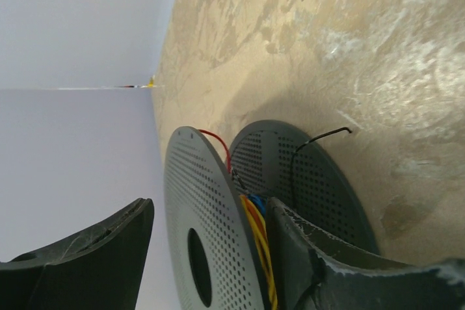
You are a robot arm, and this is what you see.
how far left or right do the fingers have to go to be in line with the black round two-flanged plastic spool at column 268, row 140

4.1 centimeters right

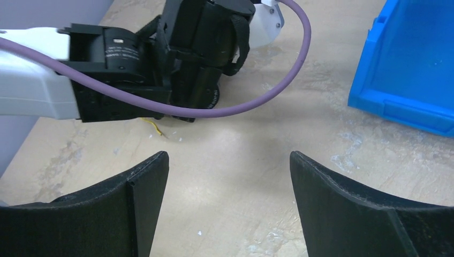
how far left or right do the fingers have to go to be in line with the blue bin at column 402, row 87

24.4 centimeters right

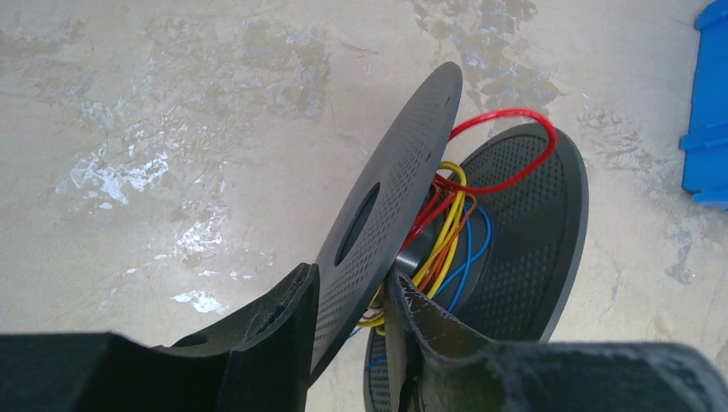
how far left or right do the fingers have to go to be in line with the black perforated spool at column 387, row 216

1.4 centimeters right

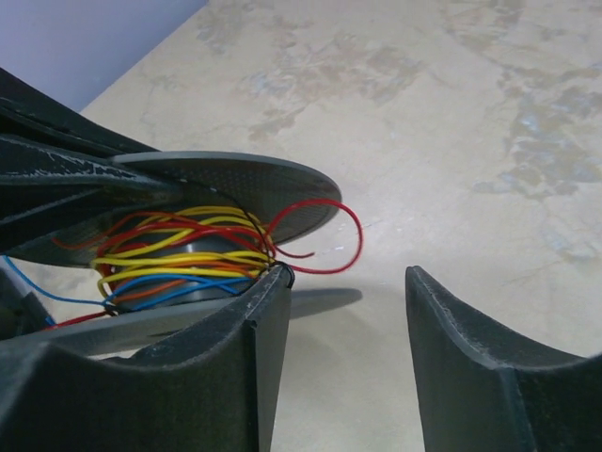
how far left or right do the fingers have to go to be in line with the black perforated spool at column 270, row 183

4.0 centimeters left

